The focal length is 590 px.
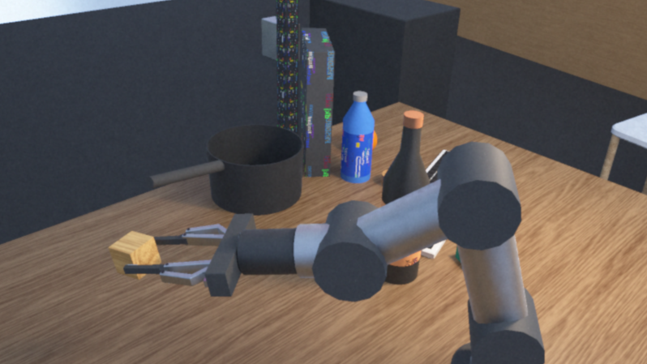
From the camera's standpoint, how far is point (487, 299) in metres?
0.718

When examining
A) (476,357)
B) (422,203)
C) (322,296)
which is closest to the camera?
(422,203)

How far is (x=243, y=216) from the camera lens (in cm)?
83.3

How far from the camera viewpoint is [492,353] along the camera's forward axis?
2.413ft

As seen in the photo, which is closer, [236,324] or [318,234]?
[318,234]

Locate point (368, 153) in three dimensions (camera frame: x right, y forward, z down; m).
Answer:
(0.099, 1.310, -0.063)

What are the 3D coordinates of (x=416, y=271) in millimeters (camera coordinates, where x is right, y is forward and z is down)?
(161, 1028, 155)

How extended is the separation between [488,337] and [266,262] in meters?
0.291

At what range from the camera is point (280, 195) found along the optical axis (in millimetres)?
1203

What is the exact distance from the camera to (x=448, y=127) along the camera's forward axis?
1.625m

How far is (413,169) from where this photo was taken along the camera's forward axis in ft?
3.051

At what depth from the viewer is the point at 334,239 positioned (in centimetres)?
71.1

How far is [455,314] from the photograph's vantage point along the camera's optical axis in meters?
0.959

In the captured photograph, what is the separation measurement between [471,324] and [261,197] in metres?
0.543

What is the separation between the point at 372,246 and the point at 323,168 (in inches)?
25.74

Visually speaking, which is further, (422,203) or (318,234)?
(318,234)

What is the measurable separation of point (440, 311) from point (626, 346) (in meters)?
0.286

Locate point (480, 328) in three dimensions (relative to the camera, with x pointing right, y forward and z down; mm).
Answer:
(198, 742, 185)

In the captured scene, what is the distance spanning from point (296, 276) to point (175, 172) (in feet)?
0.944

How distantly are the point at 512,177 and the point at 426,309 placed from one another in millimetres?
364

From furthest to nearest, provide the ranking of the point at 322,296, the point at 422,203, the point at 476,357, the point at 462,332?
the point at 322,296, the point at 462,332, the point at 476,357, the point at 422,203

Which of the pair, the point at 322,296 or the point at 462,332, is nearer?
the point at 462,332

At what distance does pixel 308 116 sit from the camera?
1282 mm
